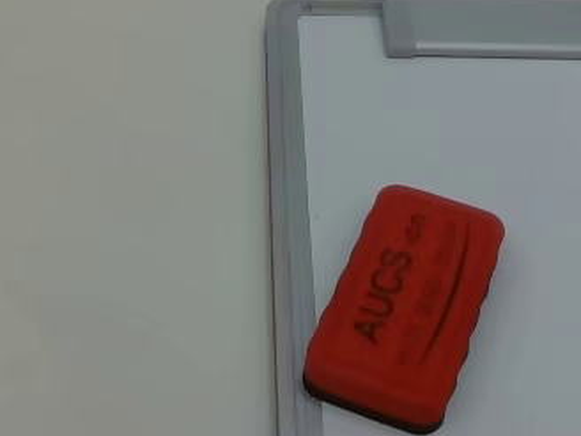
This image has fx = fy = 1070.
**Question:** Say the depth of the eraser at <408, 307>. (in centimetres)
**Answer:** 44.0

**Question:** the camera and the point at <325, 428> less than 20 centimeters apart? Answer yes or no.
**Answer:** no

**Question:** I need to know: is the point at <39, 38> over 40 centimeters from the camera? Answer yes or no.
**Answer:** yes

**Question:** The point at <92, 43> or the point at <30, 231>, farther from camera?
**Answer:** point at <92, 43>

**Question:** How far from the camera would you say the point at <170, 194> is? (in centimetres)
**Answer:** 50.2

